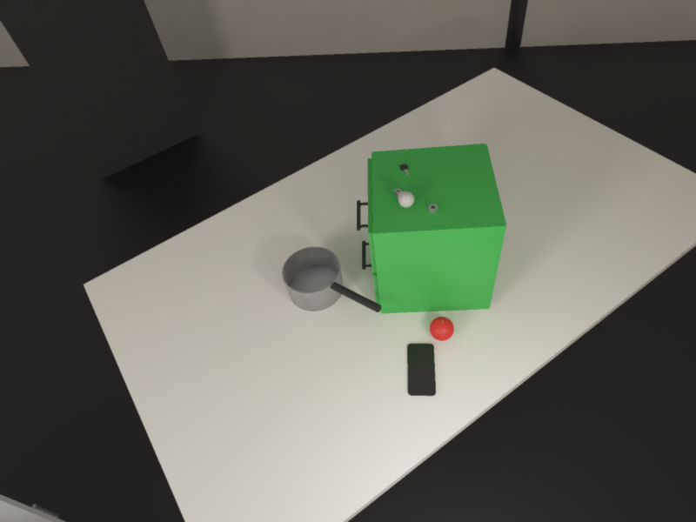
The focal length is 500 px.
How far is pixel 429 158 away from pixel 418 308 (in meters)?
0.412

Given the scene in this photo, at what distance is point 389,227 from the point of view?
1180 mm

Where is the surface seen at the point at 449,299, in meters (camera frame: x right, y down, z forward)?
(0.277, 0.106, 1.376)

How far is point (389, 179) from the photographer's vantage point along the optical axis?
50.52 inches

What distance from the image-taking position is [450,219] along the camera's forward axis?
1175 mm

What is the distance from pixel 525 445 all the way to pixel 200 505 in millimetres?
1200

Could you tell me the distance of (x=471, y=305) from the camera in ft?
4.585

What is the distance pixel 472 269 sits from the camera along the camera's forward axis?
4.166ft

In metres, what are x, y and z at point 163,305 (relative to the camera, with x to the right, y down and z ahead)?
(-0.563, 0.137, 1.539)

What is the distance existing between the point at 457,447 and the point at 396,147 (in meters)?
1.137

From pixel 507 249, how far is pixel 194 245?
101.2 cm

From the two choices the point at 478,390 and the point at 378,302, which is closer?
the point at 478,390

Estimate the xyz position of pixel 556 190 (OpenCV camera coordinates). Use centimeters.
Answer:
(69.0, -23.5, 166.6)

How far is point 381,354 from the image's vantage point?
1.356 meters

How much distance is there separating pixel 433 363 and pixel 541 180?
79.1cm

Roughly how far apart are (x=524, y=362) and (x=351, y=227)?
68.3 cm

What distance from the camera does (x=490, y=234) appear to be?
116.7 cm

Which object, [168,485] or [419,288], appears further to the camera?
[168,485]

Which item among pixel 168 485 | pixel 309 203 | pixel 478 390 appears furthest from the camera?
pixel 168 485

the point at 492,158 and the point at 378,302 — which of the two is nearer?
the point at 378,302

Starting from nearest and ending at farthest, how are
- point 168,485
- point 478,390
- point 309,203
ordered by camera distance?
1. point 478,390
2. point 309,203
3. point 168,485

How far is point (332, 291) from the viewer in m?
1.428

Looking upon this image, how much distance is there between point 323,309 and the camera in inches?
57.68
